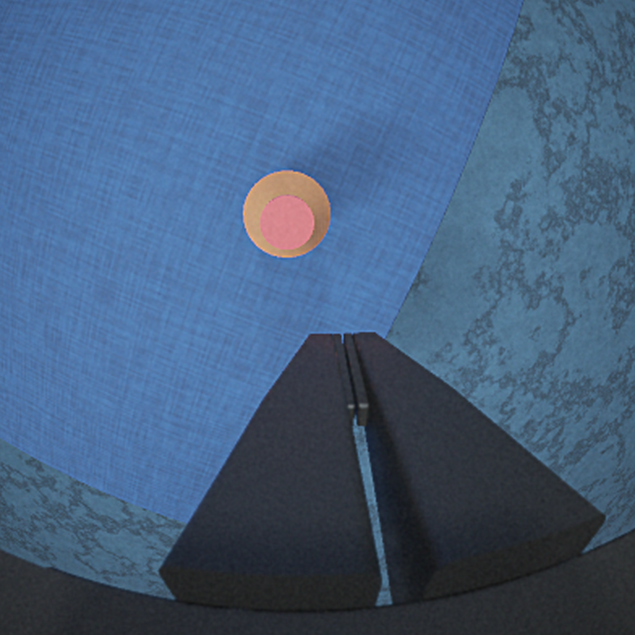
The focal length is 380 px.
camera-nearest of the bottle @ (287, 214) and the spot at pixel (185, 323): The bottle @ (287, 214).
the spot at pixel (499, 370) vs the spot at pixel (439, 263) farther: The spot at pixel (499, 370).
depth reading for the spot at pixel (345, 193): 332 millimetres.
